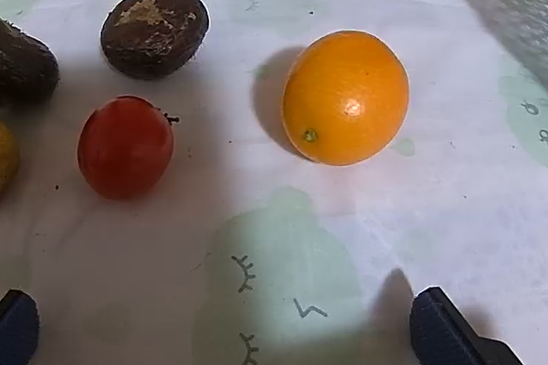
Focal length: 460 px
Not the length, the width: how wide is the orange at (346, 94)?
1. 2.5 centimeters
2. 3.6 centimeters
2.
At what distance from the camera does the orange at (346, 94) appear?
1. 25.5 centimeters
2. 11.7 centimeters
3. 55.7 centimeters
2.
